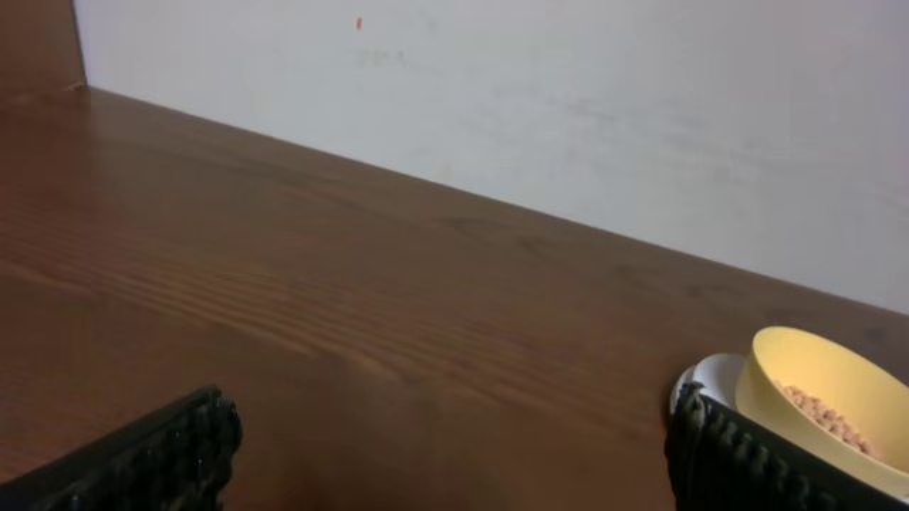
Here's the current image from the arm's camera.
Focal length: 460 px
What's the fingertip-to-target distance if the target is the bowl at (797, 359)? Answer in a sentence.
I'd put it at 34.9 cm.
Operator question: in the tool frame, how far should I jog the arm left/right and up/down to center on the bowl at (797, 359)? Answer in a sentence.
The gripper should go 25.0 cm to the right and 14.3 cm down.
